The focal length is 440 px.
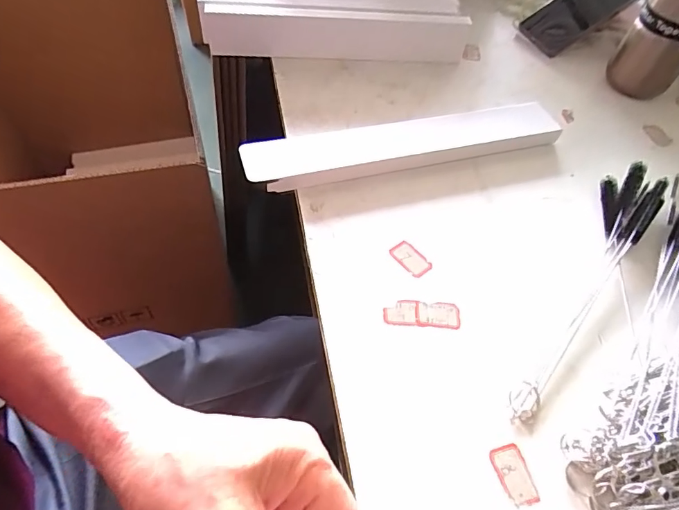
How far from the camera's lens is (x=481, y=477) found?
287 millimetres

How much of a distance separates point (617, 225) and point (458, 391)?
0.744ft

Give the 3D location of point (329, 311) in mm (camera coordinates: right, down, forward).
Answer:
(-8, 45, 349)

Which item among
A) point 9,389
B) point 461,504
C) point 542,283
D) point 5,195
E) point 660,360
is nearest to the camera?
point 9,389

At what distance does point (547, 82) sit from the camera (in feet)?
1.81

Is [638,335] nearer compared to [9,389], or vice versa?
[9,389]

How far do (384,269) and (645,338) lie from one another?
198 millimetres

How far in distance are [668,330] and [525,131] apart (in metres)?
0.23

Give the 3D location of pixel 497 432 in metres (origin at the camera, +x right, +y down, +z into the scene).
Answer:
(0.109, 0.122, 0.304)

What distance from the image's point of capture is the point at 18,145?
3.574 ft

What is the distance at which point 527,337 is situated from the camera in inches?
13.57

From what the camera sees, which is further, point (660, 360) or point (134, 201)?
point (134, 201)

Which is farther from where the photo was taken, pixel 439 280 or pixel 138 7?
pixel 138 7

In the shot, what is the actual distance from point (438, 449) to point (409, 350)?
70 mm

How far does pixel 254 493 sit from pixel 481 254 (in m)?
0.28

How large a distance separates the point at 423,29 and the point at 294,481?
508 mm

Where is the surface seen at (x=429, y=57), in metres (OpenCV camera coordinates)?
(0.110, -0.242, 0.541)

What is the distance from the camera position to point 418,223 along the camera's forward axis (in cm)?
40.1

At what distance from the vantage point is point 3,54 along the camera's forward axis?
952mm

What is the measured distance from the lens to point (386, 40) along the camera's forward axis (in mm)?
527

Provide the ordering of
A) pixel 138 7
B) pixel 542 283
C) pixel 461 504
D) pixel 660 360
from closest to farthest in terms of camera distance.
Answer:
pixel 461 504 → pixel 660 360 → pixel 542 283 → pixel 138 7

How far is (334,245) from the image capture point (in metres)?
0.39

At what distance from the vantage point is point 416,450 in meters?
0.29
